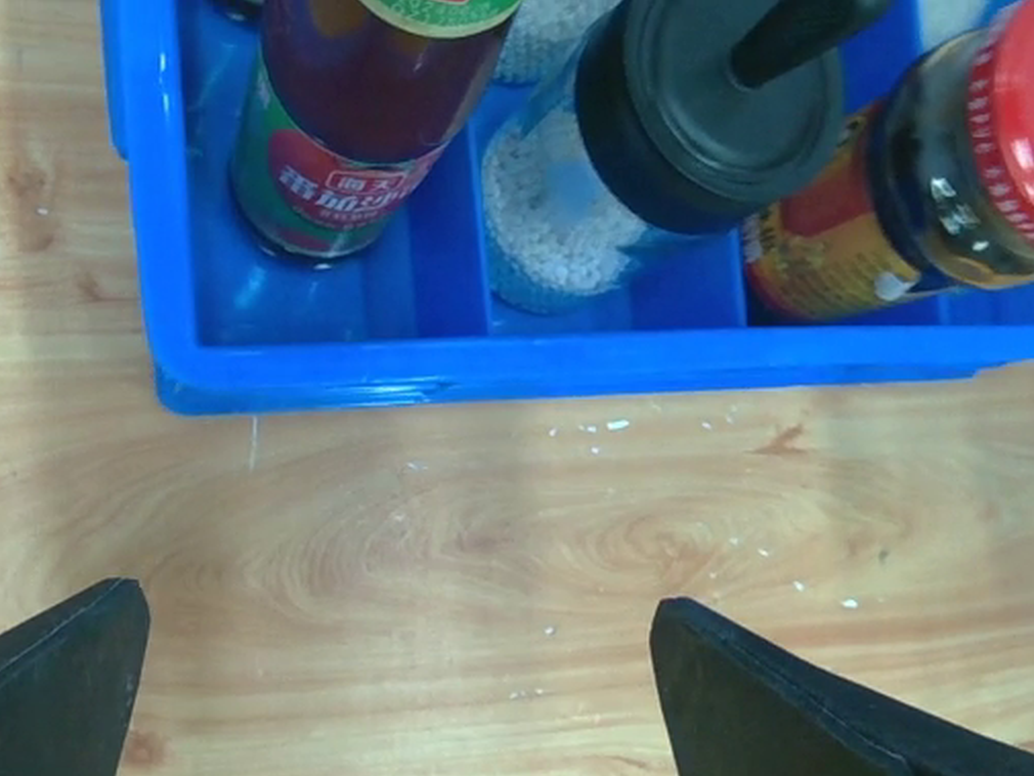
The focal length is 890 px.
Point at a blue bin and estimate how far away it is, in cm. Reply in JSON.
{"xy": [342, 351], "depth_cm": 20.3}
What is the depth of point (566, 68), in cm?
22.3
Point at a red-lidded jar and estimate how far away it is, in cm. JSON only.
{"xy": [1006, 173], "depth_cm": 19.6}
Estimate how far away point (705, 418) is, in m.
0.335
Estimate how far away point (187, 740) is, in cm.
27.5
